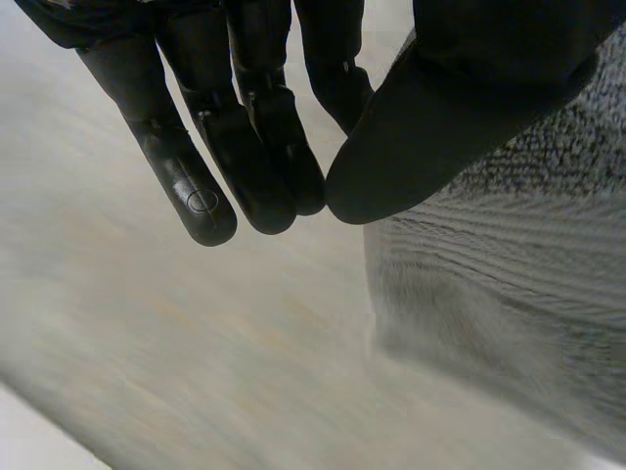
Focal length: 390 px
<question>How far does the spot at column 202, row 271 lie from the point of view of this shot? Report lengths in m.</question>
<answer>0.576 meters</answer>
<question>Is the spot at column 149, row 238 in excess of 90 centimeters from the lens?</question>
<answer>no</answer>
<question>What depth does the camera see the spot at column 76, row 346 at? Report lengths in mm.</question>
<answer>577 millimeters</answer>
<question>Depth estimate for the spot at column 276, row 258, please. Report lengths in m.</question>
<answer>0.569 meters</answer>
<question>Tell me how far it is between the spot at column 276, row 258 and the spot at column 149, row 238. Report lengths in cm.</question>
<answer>20.4 centimeters</answer>
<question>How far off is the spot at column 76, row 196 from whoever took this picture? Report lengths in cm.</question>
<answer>61.9 centimeters</answer>
